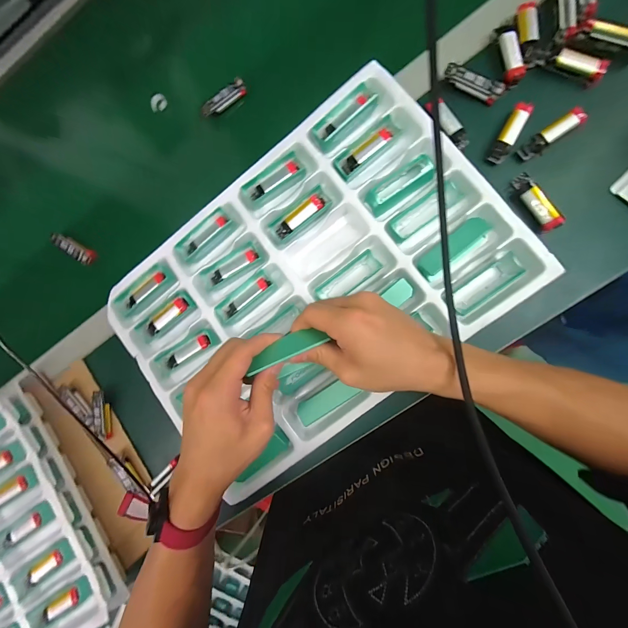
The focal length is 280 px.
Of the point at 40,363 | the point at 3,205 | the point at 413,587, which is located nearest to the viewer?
the point at 413,587

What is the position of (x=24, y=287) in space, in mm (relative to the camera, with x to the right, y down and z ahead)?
(-694, -65, 671)

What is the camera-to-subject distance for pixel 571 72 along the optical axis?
0.974 ft

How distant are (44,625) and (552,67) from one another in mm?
863

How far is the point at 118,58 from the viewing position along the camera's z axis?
0.656 m

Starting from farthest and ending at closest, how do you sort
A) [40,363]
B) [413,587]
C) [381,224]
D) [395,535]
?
[40,363] > [381,224] > [395,535] > [413,587]

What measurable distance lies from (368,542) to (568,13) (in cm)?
54.8

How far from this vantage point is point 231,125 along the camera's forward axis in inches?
35.75

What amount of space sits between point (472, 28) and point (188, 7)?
0.736 metres

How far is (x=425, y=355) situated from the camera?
8.14 inches

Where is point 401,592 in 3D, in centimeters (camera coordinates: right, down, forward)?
(5.4, 17.3, 17.4)

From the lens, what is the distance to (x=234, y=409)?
8.14 inches

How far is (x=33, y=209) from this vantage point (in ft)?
2.110

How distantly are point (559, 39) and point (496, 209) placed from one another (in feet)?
0.652

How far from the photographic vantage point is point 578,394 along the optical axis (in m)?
0.208

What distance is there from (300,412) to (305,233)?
0.709 ft

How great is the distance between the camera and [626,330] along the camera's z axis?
0.487 metres

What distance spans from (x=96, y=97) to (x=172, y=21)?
0.856ft

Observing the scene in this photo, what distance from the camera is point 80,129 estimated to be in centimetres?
67.6

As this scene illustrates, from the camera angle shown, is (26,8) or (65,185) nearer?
(26,8)

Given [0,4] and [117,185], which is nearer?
[0,4]

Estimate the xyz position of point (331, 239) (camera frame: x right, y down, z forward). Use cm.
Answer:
(2.2, -9.4, 34.8)

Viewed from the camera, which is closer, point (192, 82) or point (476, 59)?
point (476, 59)
